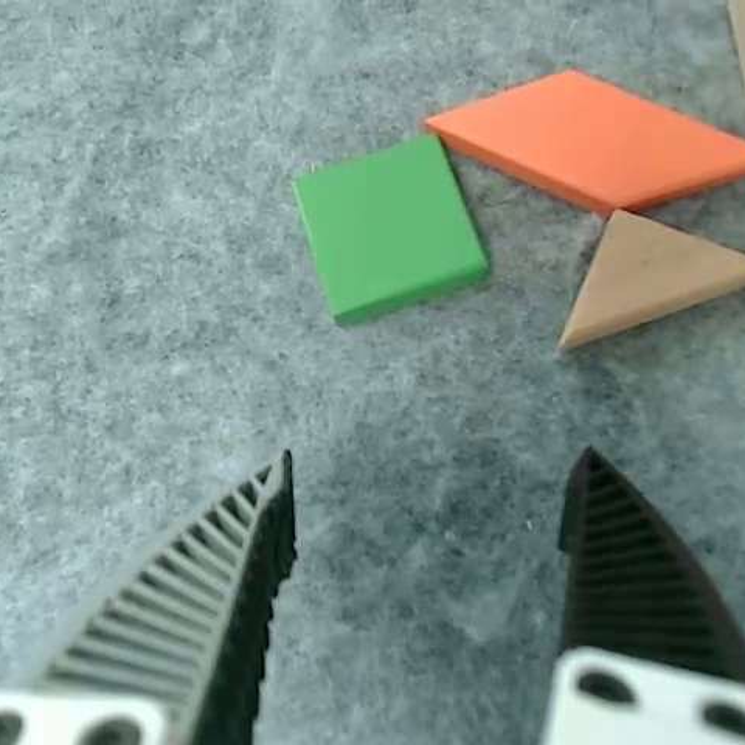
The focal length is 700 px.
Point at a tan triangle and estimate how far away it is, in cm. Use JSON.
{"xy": [654, 281], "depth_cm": 13.7}
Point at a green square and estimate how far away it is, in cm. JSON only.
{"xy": [390, 224], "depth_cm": 14.3}
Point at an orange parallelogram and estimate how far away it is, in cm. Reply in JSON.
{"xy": [599, 140], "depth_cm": 14.7}
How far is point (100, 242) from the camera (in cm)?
15.4
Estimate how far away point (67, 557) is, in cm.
14.1
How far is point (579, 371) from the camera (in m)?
0.139
